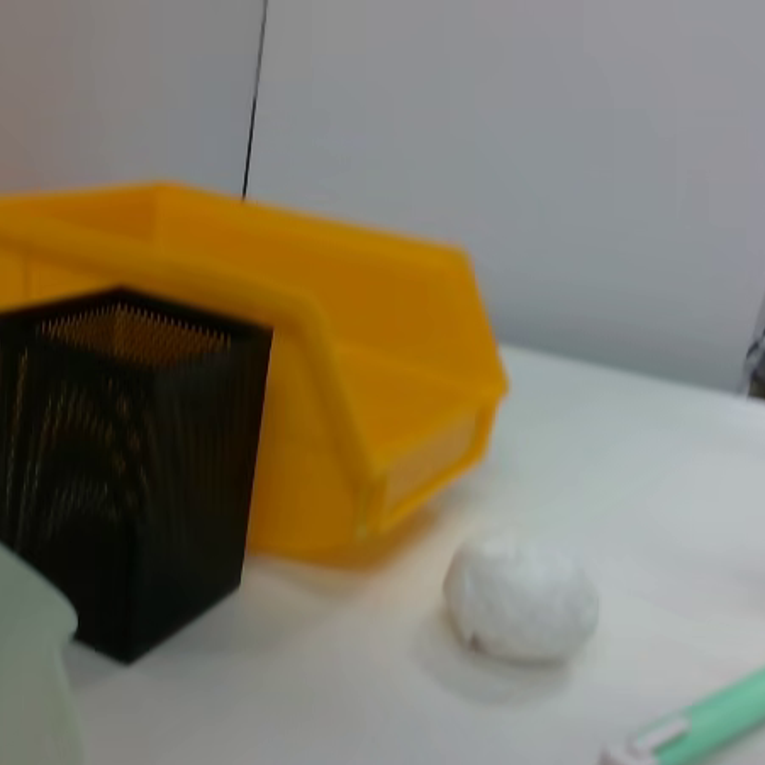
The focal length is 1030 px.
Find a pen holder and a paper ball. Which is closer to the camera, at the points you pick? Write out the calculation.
Pen holder: at (122, 467), depth ≈ 32.8 cm
Paper ball: at (519, 597), depth ≈ 36.2 cm
Comparison: 32.8 < 36.2
Closer to the camera: pen holder
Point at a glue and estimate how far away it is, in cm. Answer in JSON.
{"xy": [706, 731], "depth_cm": 33.4}
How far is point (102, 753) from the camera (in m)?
0.309
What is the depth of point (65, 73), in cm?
56.1
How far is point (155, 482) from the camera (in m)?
0.330
